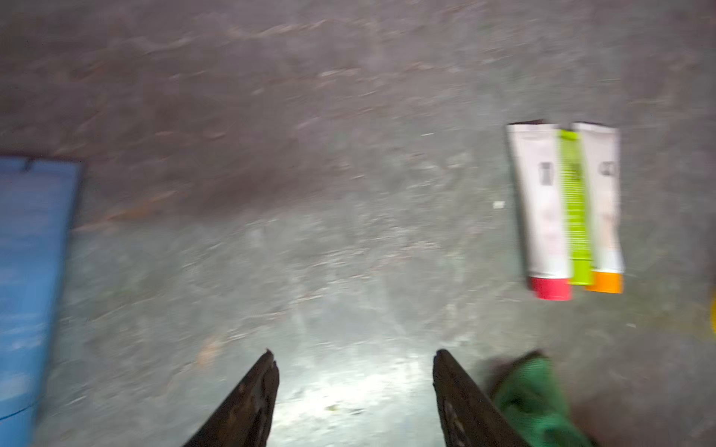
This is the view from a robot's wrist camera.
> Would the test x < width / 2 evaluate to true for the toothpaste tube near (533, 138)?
no
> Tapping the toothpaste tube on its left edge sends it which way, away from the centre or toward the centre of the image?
away from the centre
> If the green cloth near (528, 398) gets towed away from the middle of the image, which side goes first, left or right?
right
